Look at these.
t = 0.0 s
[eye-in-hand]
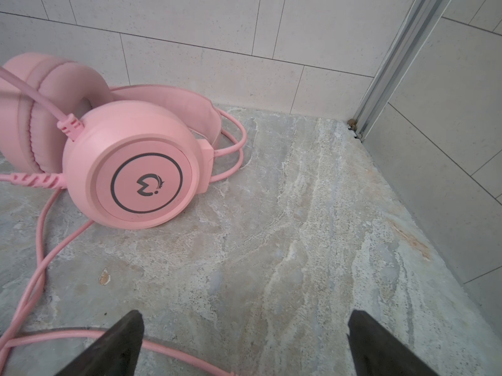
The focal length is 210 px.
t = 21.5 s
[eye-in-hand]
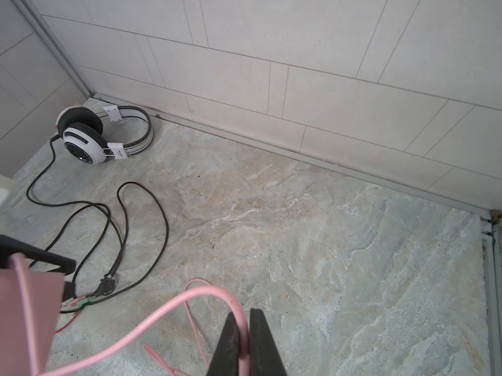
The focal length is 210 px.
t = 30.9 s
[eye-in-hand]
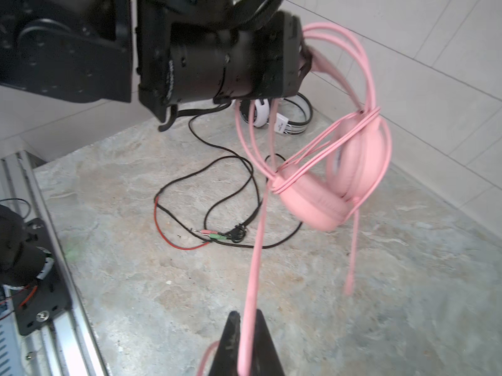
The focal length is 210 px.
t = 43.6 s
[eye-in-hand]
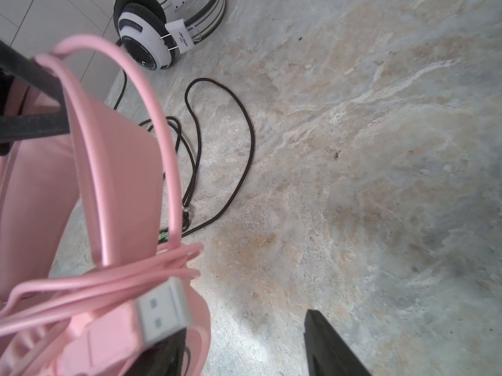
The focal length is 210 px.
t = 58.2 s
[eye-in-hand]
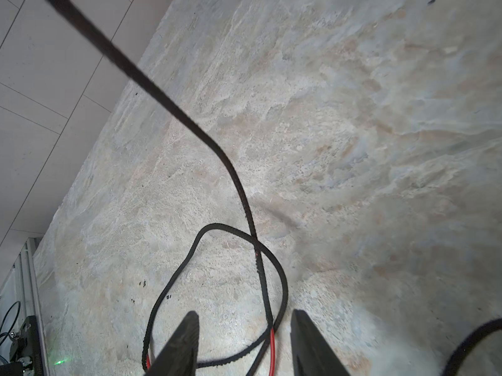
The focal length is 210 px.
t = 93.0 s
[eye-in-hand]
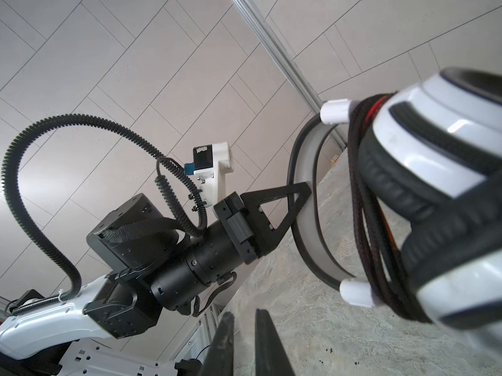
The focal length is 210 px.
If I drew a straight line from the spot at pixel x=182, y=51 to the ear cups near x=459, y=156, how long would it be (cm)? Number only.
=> 72.1
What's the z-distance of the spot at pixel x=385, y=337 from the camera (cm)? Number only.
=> 32.7
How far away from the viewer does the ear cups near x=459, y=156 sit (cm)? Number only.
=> 6.8
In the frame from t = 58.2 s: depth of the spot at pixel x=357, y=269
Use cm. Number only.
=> 14.9
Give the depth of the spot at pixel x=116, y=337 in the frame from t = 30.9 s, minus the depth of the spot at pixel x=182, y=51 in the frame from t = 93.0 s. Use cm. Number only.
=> -31.4
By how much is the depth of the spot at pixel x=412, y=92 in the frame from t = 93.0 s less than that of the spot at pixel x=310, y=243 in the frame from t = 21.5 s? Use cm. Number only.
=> 36.5
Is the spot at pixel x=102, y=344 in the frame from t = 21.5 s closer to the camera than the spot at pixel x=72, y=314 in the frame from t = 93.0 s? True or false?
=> False.
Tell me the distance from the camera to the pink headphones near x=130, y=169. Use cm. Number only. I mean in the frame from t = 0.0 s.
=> 14.9
